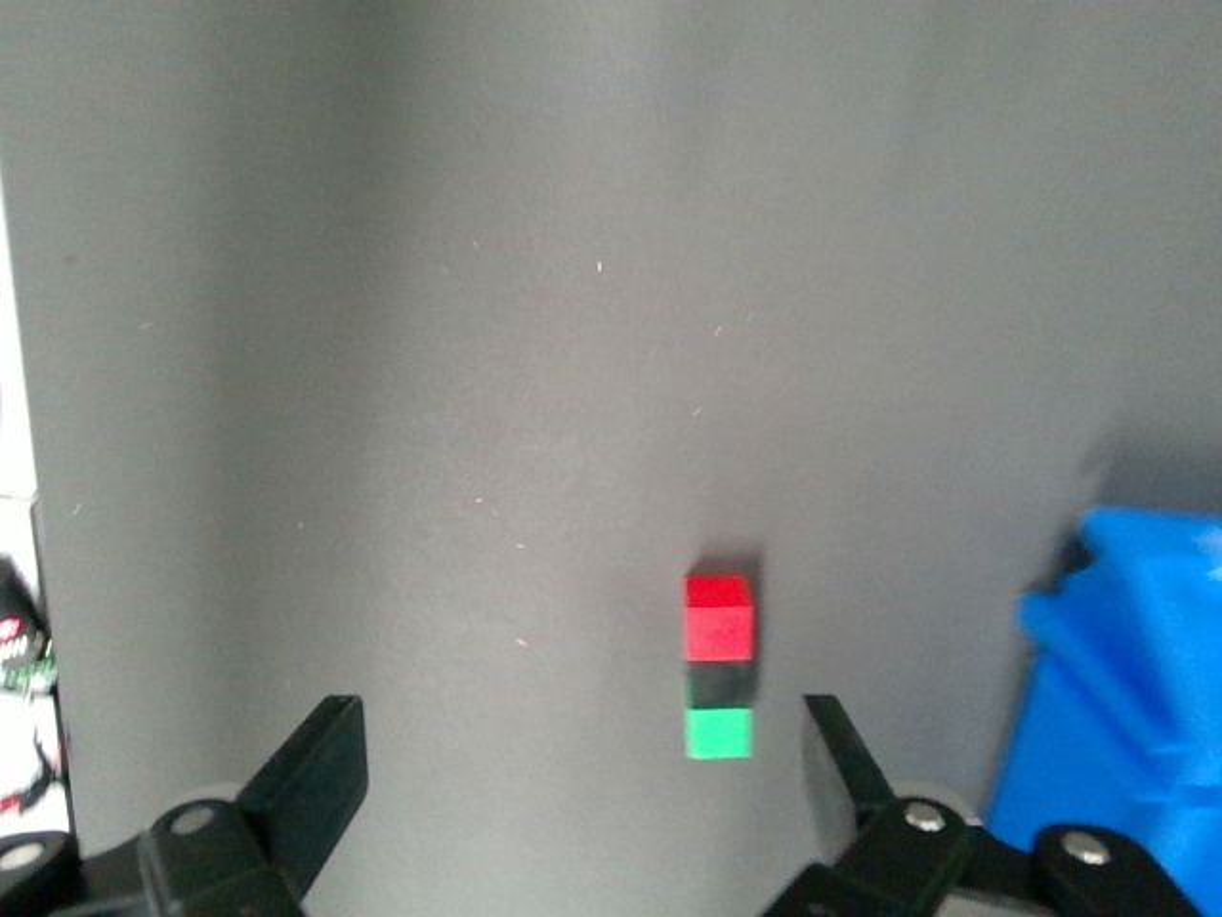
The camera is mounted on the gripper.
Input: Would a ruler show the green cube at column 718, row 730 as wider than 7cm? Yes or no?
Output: No
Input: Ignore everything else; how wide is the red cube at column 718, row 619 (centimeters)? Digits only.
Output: 3.6
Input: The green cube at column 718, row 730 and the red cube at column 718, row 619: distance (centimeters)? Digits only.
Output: 6.8
